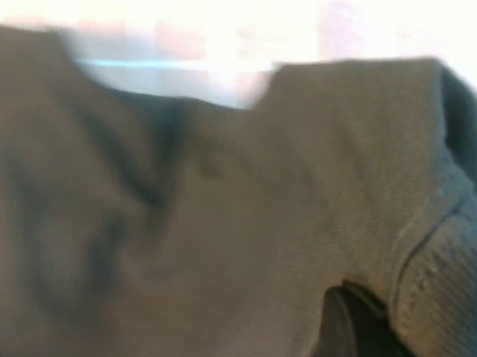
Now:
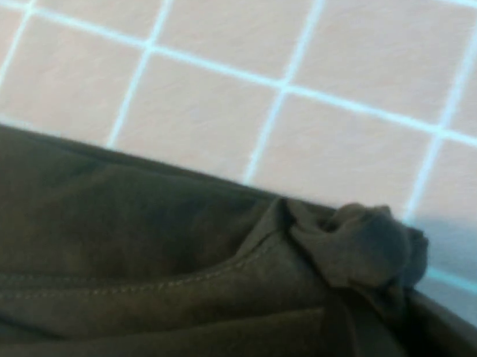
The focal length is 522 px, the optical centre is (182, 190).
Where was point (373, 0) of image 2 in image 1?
out of view
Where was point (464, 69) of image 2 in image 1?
out of view
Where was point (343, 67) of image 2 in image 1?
out of view
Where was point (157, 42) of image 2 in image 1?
out of view
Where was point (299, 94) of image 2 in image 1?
out of view
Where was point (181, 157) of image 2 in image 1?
out of view
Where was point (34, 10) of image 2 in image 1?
out of view
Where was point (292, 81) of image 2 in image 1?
out of view
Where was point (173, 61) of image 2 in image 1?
out of view
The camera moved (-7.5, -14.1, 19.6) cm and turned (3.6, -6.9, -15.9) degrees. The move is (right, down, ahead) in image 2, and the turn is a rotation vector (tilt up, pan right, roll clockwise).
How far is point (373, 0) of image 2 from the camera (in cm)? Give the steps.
Same point in image 1: out of view, so can't triangulate
Depth by eye ~ 15.4 cm
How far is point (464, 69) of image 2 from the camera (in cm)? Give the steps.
Same point in image 1: out of view, so can't triangulate
Depth by eye ~ 14.7 cm
